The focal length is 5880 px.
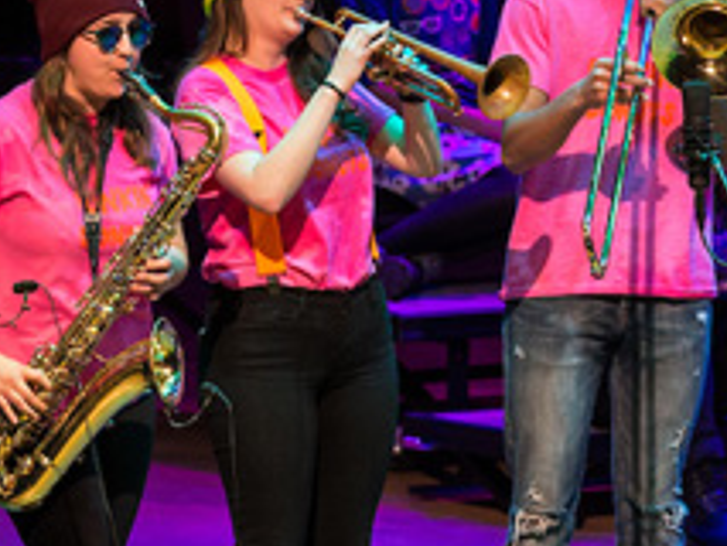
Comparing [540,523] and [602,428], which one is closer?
[540,523]

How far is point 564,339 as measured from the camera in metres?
11.3

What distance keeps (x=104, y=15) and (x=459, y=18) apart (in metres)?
6.74

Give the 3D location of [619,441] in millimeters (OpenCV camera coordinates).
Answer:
(503, 332, 11541)

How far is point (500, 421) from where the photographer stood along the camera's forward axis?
16823 millimetres

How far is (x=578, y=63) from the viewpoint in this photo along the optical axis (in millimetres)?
11309

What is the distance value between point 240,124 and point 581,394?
38.0 inches

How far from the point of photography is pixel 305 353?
35.8 feet

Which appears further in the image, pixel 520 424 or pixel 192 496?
pixel 192 496

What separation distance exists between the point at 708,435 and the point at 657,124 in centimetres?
490

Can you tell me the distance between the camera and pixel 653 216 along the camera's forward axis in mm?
11316

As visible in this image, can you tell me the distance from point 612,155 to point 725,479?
510 centimetres

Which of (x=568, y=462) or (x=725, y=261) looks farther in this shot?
(x=725, y=261)

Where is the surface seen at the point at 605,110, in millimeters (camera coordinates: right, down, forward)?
(456, -306, 11072)

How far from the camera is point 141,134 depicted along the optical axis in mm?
10732

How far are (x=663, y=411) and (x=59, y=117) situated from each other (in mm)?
1543

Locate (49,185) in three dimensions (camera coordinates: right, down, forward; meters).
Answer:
(-0.56, -0.15, 10.45)

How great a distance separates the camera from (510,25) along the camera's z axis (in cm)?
1139

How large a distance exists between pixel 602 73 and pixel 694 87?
33 cm

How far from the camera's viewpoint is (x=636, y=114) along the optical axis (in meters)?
11.3

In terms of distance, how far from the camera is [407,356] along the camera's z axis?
2128 cm
